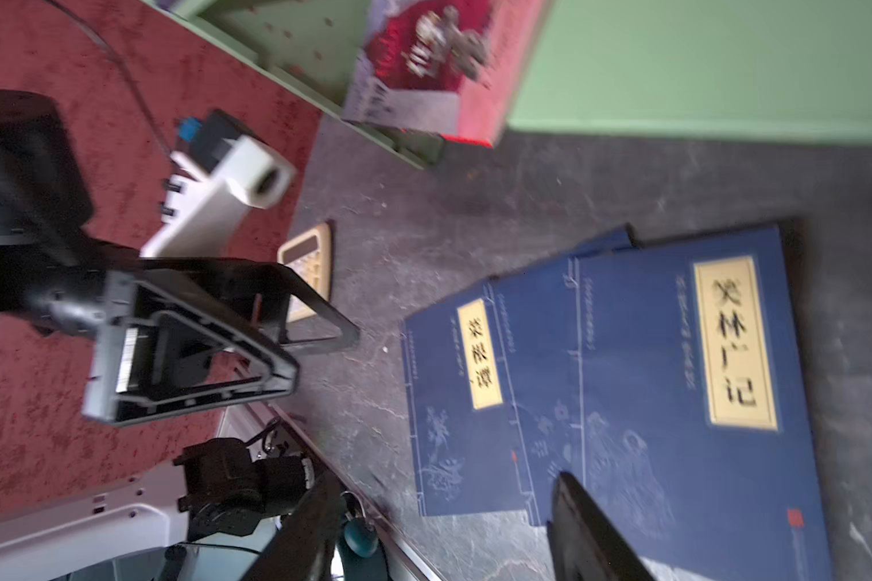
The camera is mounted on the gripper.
Prompt: Does the yellow title label at pixel (x=730, y=315) appear on the left or right relative to the tool tip?
Response: Right, I think.

Prompt: How far forward of the tool tip is the book at pixel (x=458, y=2), along the tool axis? Use inches.
Response: 10.7 in more.

Prompt: Please check if the fingers are aligned to the book at pixel (x=458, y=2) within 2 in. True or false?
Response: False.

Prompt: Would the hand remain short of the yellow title label at pixel (x=730, y=315) following a 10 in forward move along its axis? True or false?
Response: False.

